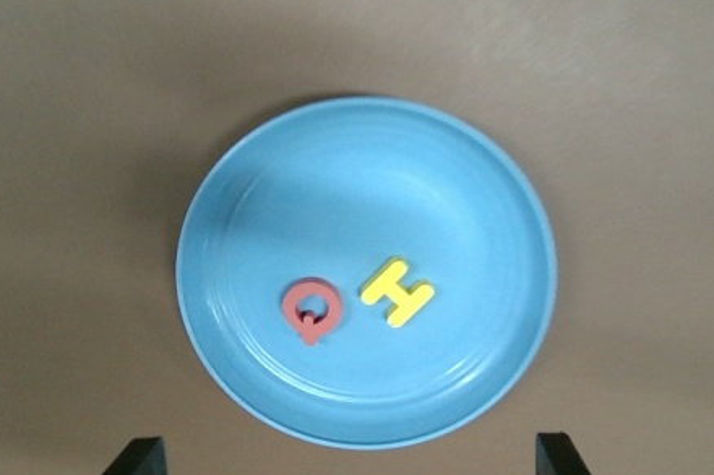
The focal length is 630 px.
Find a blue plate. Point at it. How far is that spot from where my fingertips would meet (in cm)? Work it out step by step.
Where the fingertips would meet: at (353, 443), depth ~ 16.4 cm
Blue plate: at (370, 211), depth ~ 33.5 cm
Forward = object depth - fingertip depth = 33.5 - 16.4 = 17.1 cm
Right of the fingertips ~ -0.2 cm
Down from the fingertips ~ -6.2 cm
Straight-line distance = sqrt(forward**2 + right**2 + down**2) = sqrt(17.1**2 + (-0.2)**2 + (-6.2)**2) = 18.2 cm
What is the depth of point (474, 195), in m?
0.332
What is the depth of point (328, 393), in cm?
36.0
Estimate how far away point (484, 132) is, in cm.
33.3
